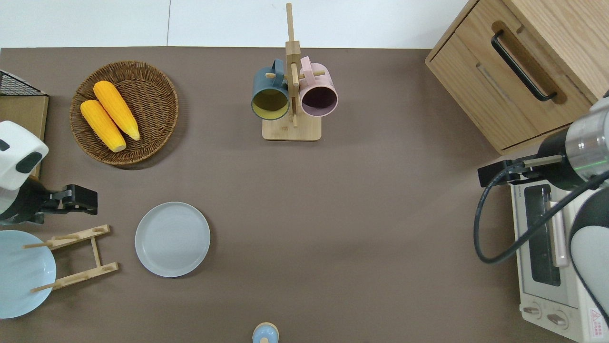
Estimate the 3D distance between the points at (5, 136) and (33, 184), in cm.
7.5
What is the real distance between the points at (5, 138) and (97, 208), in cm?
19.5
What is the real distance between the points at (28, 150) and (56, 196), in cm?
10.4
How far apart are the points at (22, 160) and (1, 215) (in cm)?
8.1
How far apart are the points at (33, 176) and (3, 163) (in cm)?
8.0
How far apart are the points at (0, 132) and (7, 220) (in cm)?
11.7
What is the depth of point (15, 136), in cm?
41.4
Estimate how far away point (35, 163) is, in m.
0.42
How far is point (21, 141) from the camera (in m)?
0.41
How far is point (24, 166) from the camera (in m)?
0.41
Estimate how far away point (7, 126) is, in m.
0.42
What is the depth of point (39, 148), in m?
0.42
